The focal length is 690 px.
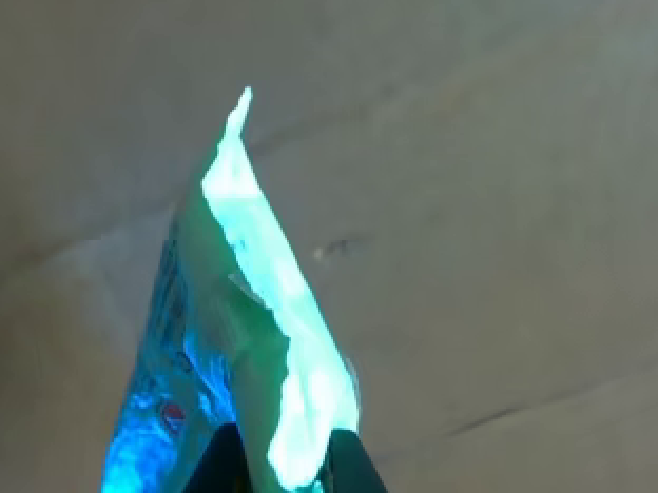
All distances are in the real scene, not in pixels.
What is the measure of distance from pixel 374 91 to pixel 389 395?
0.395 feet

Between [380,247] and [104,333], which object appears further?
[104,333]

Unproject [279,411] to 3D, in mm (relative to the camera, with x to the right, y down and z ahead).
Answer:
(-6, 21, 86)

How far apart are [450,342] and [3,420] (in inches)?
7.41

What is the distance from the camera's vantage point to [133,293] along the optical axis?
25.8 centimetres

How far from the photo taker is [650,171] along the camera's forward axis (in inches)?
9.07

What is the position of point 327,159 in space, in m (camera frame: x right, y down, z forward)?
(-0.001, -0.030, 0.232)

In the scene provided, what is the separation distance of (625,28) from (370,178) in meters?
0.092

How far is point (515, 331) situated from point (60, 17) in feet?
0.636

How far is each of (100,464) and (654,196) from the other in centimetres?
24.4

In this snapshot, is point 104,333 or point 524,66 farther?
point 104,333

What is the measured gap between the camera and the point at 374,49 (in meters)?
0.216

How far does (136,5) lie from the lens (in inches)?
8.35

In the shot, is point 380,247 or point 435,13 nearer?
point 435,13

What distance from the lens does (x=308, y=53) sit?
0.712 feet

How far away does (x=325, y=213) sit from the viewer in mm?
241

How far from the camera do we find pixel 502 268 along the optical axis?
248mm

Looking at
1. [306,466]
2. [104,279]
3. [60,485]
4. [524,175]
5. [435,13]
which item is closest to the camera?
[306,466]

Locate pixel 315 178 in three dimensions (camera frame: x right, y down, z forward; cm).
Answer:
(-0.5, -2.4, 23.5)

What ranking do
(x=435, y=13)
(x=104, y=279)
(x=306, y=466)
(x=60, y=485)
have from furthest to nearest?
(x=60, y=485) > (x=104, y=279) > (x=435, y=13) > (x=306, y=466)

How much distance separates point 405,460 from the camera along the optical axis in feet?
0.942

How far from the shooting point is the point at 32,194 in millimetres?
242

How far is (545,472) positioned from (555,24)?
0.588ft
